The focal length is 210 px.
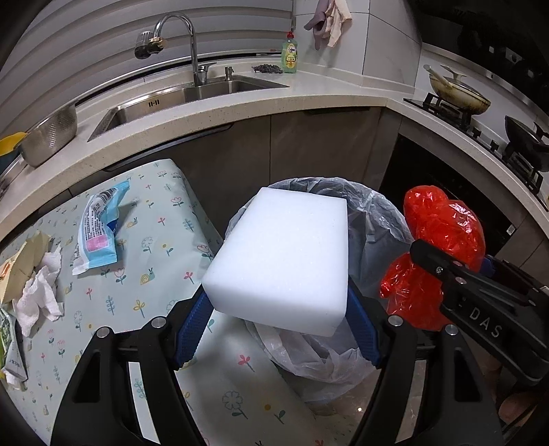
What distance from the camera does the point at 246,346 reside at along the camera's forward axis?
0.148 m

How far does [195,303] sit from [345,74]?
0.974 metres

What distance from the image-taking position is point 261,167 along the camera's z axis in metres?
0.556

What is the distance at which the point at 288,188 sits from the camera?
280 mm

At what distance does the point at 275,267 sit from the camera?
10.1 cm

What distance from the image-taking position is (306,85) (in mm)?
570

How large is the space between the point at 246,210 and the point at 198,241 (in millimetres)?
111

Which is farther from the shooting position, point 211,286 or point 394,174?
point 394,174

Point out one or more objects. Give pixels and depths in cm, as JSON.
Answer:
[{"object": "bench", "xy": [144, 247], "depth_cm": 21.2}, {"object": "bin", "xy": [374, 220], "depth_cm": 28.5}, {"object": "wrapper", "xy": [97, 226], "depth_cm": 17.5}, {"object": "white foam block", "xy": [281, 261], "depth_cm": 10.4}]

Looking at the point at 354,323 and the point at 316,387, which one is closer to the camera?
the point at 354,323

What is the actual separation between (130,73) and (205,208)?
731mm

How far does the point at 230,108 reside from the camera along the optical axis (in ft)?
1.265

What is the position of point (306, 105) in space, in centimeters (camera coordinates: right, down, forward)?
(7.9, -30.0, 47.7)

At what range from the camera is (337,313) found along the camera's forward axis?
0.083 m

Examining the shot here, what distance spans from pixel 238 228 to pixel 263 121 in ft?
1.378

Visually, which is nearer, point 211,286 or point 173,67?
point 211,286

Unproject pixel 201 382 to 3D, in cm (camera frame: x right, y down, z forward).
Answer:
(-5.7, 12.5, 12.3)

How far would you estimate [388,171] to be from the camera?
782 mm
